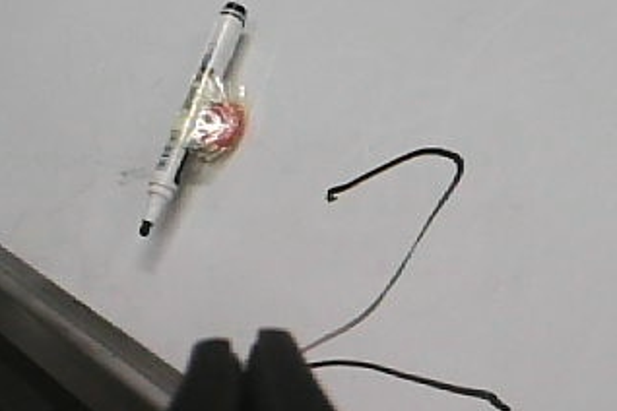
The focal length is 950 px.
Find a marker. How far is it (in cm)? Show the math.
Pixel: (163, 181)
Edges: (142, 235), (238, 4)
Size in the image = sqrt((238 - 142)^2 + (235 - 4)^2) = 250 px
Physical size: about 13.5 cm
Depth = focal length * physical size / size in the image = 950 * 13.5 / 250 = 51.3 cm
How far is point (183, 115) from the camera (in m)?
0.500
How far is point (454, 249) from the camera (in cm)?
39.3
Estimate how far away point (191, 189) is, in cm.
49.8
